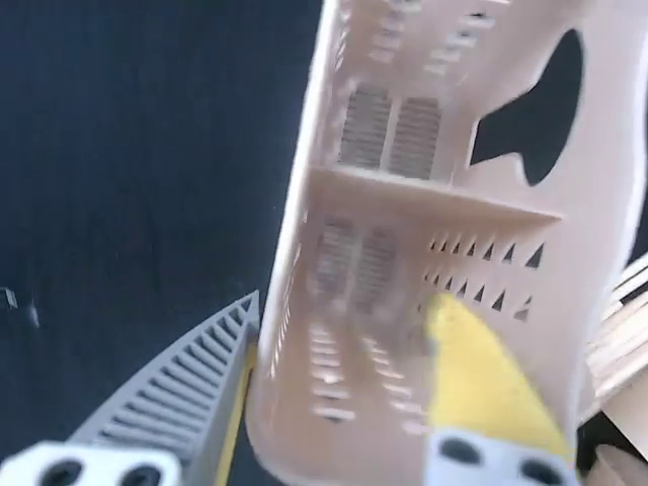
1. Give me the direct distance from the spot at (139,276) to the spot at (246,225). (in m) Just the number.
0.069
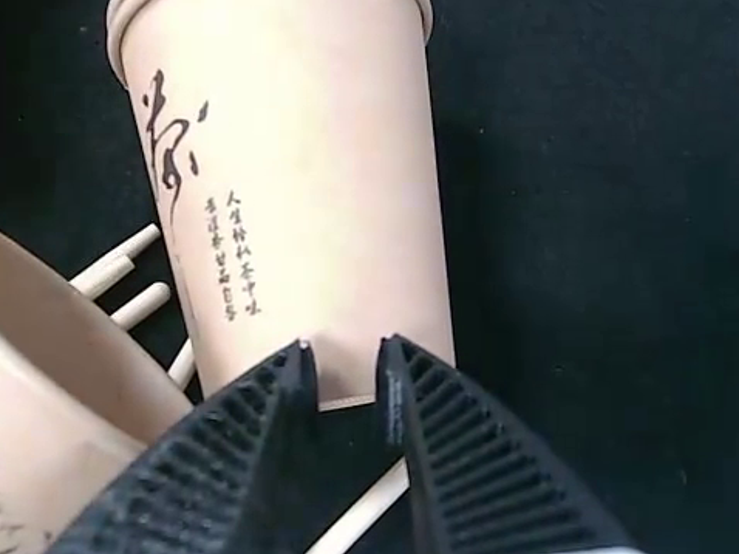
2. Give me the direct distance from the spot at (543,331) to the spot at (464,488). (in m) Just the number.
0.094
